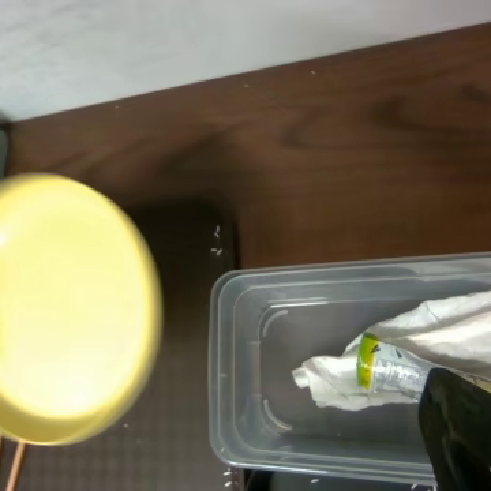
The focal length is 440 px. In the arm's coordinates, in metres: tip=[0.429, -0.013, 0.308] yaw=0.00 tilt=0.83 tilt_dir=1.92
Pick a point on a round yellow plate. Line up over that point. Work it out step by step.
Round yellow plate: pixel (47, 277)
Spot straight below the gripper: (326, 402)
Gap right in the image ≈ -0.169 m
Gap up in the image ≈ 0.081 m
Image right, in the arm's axes = (cos(yaw), sin(yaw)) = (cos(0.00), sin(0.00)) = (1.000, 0.000)
Image up, in the arm's axes = (-sin(yaw), cos(yaw)) = (0.000, 1.000)
Move = gap right × image right + gap up × image up = -0.169 × (1.000, 0.000) + 0.081 × (0.000, 1.000) = (-0.169, 0.081) m
New position = tip + move = (0.429, -0.013) + (-0.169, 0.081) = (0.260, 0.068) m
Length of the move = √((-0.169)² + 0.081²) = 0.187 m
Already lined up (within 0.02 m)? 0.187 ≥ 0.02, so no
